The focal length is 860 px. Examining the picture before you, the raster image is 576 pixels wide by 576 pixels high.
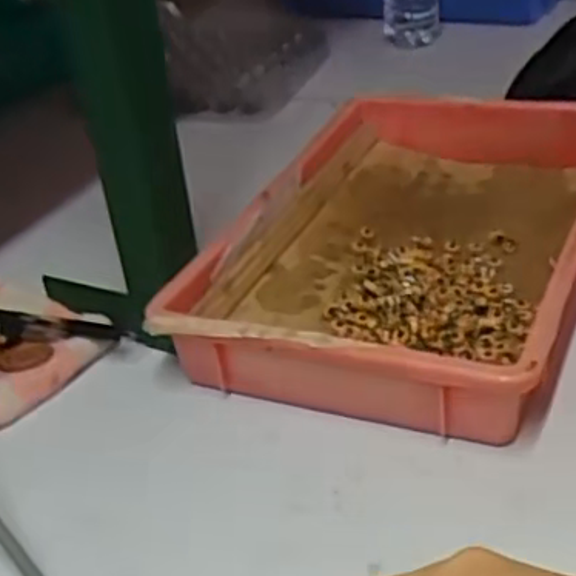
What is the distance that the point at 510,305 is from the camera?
57.5cm

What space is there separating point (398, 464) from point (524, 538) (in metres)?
0.086

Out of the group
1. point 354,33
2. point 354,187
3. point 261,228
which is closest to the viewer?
point 261,228

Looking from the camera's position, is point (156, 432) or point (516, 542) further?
point (156, 432)

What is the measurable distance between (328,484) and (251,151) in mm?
583

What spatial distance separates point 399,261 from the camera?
631mm

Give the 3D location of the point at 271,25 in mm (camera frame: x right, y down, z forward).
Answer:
(-20, -330, 1137)

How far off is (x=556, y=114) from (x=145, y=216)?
0.362 meters

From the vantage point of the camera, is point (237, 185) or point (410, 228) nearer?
point (410, 228)

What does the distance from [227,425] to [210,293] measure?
100 mm

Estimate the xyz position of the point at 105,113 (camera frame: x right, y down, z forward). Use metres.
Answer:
(-0.117, -0.110, 0.568)

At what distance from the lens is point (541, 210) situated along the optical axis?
69.7 centimetres

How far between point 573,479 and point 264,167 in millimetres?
627

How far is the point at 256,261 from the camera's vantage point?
2.109ft

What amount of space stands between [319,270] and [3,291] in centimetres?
24.2

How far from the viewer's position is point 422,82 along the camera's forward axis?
1.132 m

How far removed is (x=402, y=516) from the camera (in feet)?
1.491

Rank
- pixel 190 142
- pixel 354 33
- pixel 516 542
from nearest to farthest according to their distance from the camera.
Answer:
pixel 516 542 → pixel 190 142 → pixel 354 33

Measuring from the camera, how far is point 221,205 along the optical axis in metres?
1.013

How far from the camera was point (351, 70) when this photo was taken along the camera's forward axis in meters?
1.079

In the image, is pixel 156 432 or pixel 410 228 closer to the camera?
pixel 156 432

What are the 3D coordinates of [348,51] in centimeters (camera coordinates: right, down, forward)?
(7.6, -29.2, 111.3)

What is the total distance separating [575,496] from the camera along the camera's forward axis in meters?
0.452
